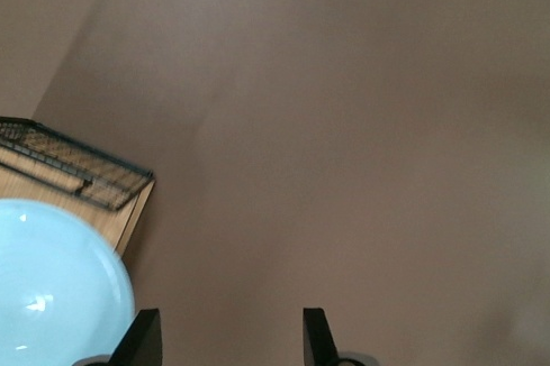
Operator: Need to know: does aligning with the plate at [12, 289] require a leftward move of the jaws?
Robot: yep
Operator: How far does the hand have to reach forward to get level with the plate at [12, 289]? Use a full sentence.
Robot: The gripper's remaining advance to be level with the plate at [12, 289] is 17.3 cm.
